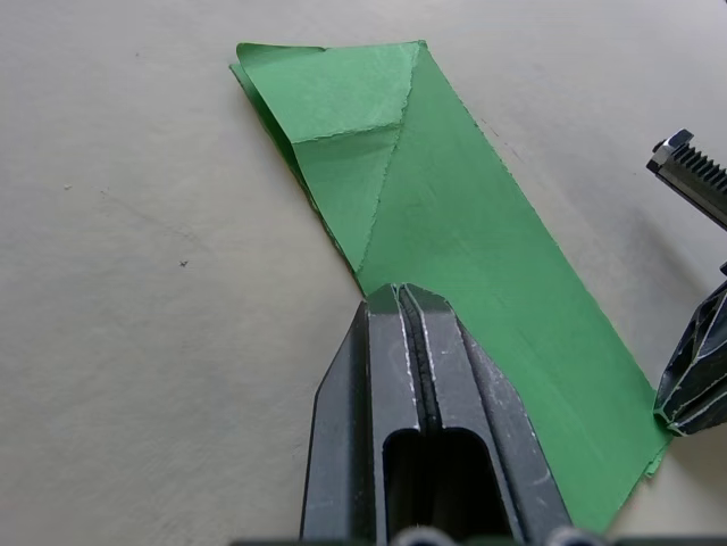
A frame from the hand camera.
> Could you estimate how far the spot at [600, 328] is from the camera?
13 centimetres
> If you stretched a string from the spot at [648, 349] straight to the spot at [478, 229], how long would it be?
7 centimetres
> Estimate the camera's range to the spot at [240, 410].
8 centimetres
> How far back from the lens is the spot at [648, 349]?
14 centimetres
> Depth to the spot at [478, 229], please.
12 centimetres
